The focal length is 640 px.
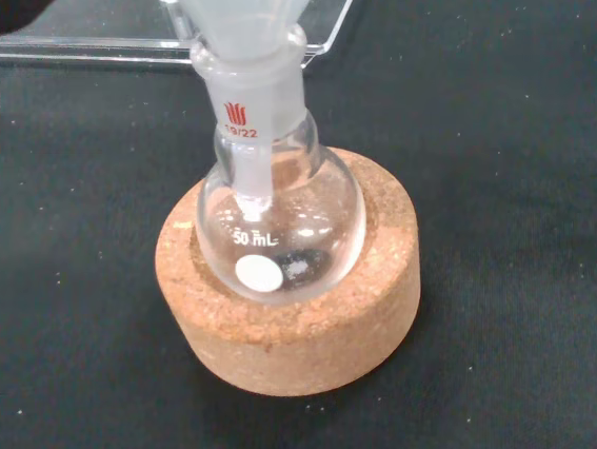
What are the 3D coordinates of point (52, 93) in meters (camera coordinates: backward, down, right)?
(-0.318, -0.064, -0.120)

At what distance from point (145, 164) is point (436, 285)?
13.3cm

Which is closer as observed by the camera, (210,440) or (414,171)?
(210,440)

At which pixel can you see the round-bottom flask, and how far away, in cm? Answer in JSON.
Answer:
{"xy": [279, 227], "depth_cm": 16.5}

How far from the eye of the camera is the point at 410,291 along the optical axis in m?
0.182

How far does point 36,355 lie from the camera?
0.209 metres

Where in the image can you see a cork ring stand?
(294, 312)

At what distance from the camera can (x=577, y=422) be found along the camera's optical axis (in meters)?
0.167

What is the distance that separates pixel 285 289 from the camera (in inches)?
6.58

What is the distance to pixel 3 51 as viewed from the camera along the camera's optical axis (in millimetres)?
350

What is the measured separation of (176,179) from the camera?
0.260 metres

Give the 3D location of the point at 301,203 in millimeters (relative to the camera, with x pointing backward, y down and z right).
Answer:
(-165, -5, 1)

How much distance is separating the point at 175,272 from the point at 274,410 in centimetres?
4.8

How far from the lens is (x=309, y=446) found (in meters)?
0.174

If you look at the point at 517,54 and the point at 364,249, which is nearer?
the point at 364,249

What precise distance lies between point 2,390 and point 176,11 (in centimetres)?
22.0

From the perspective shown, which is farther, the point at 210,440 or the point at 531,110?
the point at 531,110

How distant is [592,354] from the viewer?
18.0cm

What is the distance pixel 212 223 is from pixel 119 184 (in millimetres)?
103
